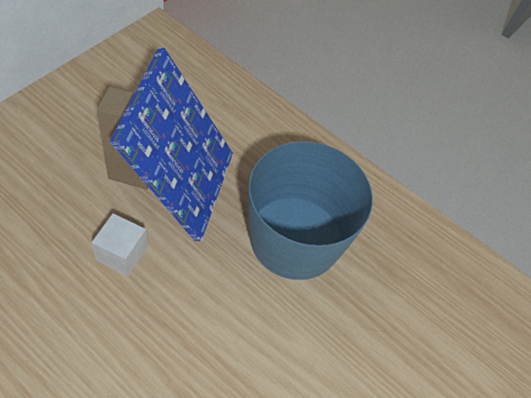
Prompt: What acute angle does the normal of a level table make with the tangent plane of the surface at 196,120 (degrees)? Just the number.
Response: 31

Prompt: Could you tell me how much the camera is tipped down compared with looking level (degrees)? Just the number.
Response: 56

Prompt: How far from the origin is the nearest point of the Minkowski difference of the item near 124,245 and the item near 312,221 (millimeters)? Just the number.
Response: 143

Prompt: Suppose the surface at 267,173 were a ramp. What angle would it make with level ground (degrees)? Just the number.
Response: 84

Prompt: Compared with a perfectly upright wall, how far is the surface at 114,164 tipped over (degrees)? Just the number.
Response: 0

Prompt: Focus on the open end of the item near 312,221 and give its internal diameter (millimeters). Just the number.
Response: 165

